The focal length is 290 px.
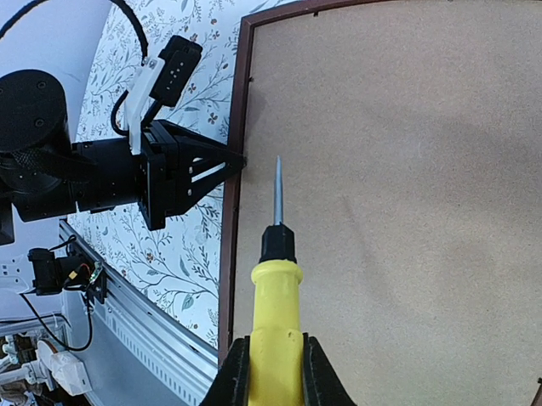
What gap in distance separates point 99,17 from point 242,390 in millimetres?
860

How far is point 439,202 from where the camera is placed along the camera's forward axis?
188mm

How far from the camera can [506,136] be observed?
0.517 ft

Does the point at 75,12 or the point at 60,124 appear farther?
the point at 75,12

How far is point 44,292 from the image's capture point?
40.4 centimetres

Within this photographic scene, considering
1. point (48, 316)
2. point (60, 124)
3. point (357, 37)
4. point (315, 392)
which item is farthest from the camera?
point (48, 316)

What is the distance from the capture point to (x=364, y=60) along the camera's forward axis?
216 mm

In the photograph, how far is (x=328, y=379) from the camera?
0.217 feet

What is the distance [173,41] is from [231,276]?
0.22m

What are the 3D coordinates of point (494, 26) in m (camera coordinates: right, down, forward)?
(0.178, -0.140, 0.152)

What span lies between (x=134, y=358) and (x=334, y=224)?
442 mm

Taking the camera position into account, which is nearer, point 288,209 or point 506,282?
point 506,282

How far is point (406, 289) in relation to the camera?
20.0cm

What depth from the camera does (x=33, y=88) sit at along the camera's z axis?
11.5 centimetres

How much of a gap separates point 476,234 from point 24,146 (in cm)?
28.3

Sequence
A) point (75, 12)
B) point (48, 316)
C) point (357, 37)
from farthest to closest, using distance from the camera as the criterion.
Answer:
point (48, 316) → point (75, 12) → point (357, 37)

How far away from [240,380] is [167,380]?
1.358ft

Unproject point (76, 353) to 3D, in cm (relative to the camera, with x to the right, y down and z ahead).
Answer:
(-57.0, 44.2, 63.7)

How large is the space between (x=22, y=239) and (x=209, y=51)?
0.67 metres

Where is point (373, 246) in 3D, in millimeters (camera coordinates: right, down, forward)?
(80, 34, 215)

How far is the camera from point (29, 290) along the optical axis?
378 mm

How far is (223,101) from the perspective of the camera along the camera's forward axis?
0.31 meters
